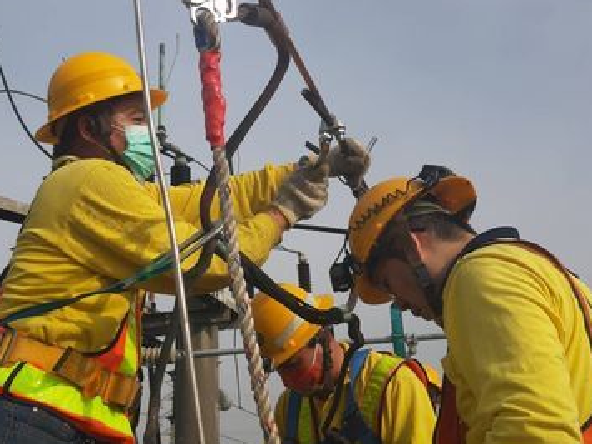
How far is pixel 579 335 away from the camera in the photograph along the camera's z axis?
206 cm

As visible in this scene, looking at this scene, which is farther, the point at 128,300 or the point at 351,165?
the point at 351,165

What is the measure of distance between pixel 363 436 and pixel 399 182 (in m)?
1.64

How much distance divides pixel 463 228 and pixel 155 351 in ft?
21.1

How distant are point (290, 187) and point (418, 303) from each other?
0.63m

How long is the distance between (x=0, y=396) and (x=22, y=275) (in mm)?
407

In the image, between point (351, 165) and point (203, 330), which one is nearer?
point (351, 165)

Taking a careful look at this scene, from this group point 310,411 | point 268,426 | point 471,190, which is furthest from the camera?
point 310,411

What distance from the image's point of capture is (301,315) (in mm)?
2368

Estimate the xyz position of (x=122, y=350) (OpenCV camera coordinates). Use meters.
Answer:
(-0.57, 0.42, 2.35)

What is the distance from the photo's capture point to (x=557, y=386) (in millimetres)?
1828

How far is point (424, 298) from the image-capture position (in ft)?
8.44

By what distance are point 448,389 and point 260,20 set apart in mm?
1347

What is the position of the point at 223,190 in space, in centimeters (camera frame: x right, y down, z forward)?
(-17, -8, 172)

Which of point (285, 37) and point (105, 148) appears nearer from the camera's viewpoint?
point (285, 37)

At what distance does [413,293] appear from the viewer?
2.64 m

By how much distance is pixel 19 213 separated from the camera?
771 cm

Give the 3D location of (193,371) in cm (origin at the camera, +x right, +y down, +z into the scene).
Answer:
(-24, 35, 168)

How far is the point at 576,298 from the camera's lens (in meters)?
2.13

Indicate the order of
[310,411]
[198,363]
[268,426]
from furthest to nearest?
1. [198,363]
2. [310,411]
3. [268,426]

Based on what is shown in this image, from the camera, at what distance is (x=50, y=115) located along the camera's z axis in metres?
3.04

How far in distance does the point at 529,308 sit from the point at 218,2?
3.71 feet

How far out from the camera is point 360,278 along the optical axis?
296 centimetres
